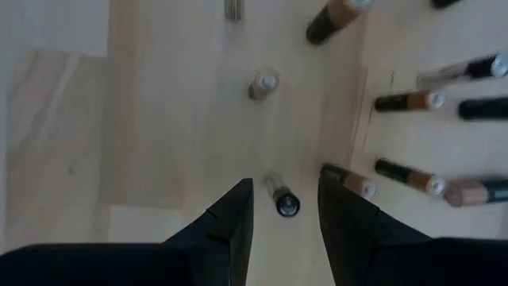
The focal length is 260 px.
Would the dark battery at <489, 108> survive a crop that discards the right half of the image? No.
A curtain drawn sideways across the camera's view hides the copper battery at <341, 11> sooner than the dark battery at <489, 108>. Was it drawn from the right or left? Left.
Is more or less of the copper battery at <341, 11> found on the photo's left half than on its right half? Less.
